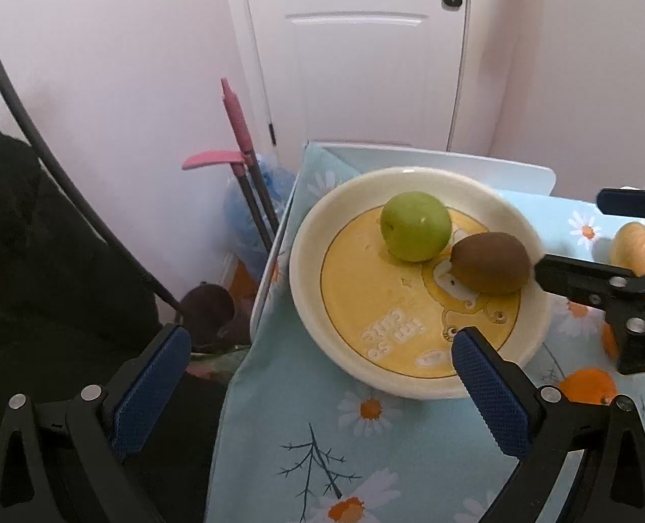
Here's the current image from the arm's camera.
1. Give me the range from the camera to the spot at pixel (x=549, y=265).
Approximately 11.6cm
